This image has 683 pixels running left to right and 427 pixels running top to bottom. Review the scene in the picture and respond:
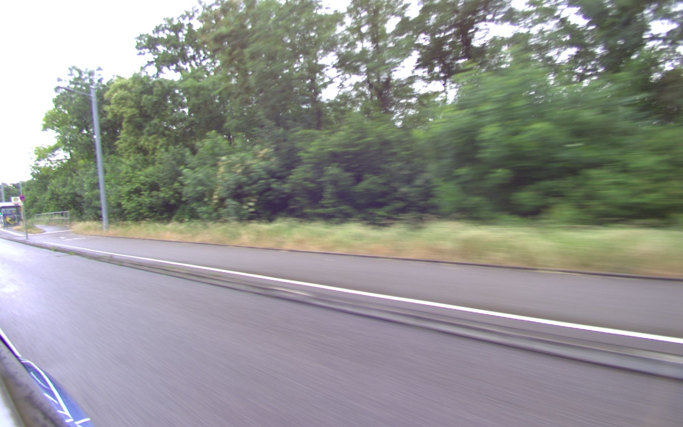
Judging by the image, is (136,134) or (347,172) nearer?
(347,172)

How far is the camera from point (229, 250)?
450 inches

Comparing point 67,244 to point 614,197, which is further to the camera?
point 67,244

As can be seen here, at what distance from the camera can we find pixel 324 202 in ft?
40.0

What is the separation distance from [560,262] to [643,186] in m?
3.12

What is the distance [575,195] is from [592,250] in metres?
2.79

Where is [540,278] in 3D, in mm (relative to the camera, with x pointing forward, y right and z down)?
(5915, 3272, 1042)

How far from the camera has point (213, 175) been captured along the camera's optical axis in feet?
50.1

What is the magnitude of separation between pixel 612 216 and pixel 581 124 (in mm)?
2333

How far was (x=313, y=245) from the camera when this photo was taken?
1014 cm

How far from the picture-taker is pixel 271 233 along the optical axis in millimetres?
11563

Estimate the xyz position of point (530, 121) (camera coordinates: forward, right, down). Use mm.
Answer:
(9277, 4888, -2303)

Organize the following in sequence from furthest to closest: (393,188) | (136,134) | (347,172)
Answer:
(136,134) > (393,188) > (347,172)

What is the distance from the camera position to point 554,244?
6.60 metres

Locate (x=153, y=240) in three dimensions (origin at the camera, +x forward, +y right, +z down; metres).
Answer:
(16.05, -8.54, 1.21)

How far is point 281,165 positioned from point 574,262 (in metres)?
11.0

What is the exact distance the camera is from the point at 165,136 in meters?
23.6

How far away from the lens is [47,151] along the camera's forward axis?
56.2 metres

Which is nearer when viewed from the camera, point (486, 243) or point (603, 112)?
point (486, 243)

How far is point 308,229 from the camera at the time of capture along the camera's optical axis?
11.3 m

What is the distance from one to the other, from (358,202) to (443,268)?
20.6ft

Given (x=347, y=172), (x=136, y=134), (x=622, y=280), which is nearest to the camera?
(x=622, y=280)

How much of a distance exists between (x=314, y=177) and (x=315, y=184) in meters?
0.31
